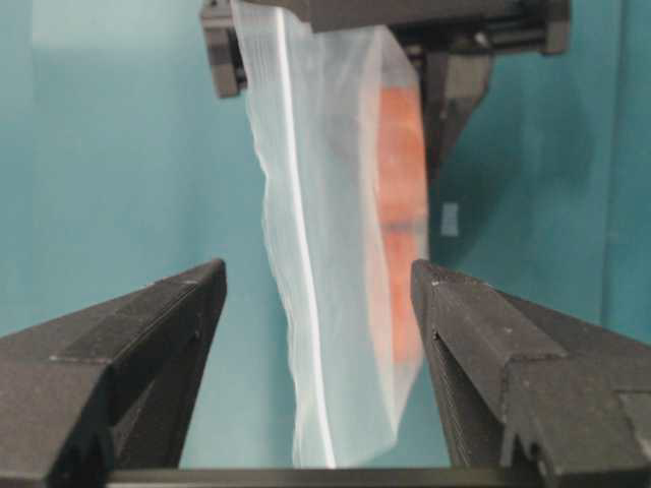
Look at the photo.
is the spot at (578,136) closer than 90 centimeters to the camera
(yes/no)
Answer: Yes
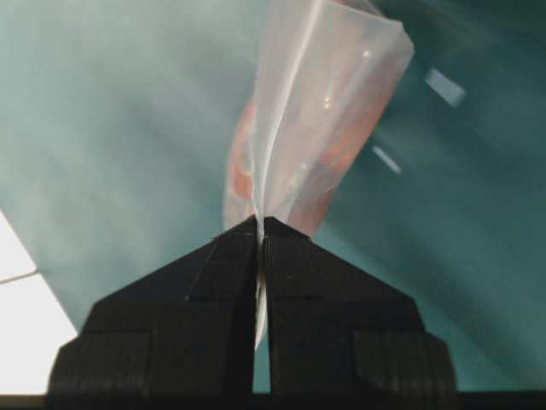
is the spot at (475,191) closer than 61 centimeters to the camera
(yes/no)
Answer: Yes
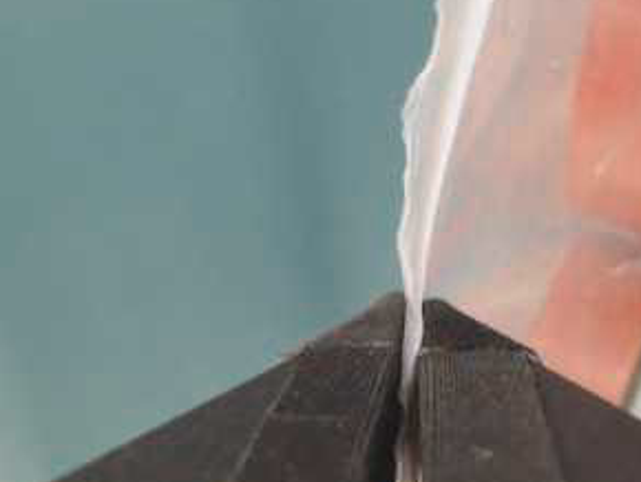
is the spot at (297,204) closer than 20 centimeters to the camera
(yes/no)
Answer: No
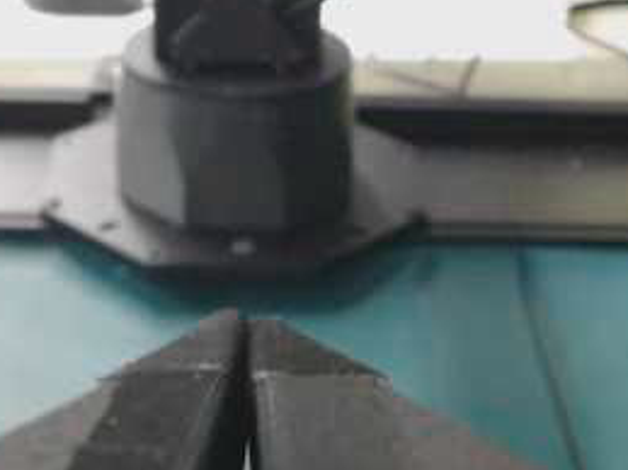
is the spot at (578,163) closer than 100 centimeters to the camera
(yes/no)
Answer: Yes
